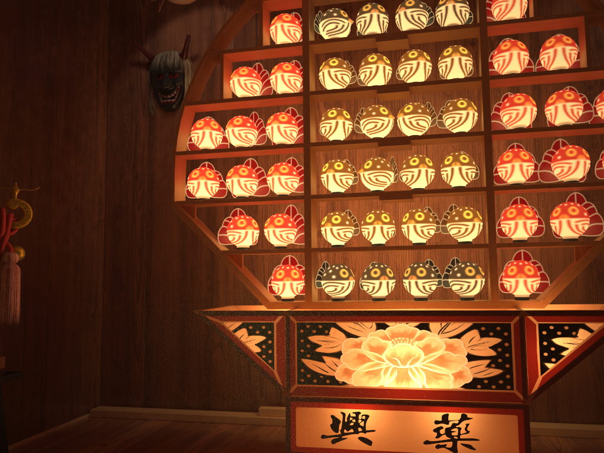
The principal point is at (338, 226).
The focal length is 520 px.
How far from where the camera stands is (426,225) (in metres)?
2.05

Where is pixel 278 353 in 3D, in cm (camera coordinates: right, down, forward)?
(-23, 49, 200)

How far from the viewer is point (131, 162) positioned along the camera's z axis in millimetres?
3044

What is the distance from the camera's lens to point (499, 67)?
208 cm

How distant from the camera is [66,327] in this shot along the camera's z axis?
2714 mm

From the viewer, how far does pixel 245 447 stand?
2295mm

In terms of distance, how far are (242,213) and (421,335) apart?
3.19 feet

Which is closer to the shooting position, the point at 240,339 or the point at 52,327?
the point at 240,339

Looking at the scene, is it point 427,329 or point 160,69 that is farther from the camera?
point 160,69

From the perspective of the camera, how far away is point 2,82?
2353 millimetres

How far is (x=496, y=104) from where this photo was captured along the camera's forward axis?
2137 millimetres

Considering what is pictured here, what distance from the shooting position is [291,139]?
2243 mm

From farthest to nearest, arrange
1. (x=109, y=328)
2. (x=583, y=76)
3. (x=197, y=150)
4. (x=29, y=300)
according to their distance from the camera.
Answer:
(x=109, y=328) → (x=29, y=300) → (x=197, y=150) → (x=583, y=76)

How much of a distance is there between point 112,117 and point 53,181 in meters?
0.62

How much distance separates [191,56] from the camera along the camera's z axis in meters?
3.02

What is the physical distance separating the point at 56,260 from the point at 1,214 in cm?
108

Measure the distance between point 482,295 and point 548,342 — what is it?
78 cm

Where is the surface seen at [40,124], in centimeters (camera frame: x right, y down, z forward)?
(-147, -51, 258)

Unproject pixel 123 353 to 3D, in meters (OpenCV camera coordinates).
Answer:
(-1.22, 0.72, 2.95)

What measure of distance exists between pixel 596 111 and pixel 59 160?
2.56m

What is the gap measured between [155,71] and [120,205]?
2.62ft

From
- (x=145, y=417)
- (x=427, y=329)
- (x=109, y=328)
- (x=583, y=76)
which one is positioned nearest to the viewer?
(x=427, y=329)

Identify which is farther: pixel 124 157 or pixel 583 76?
pixel 124 157
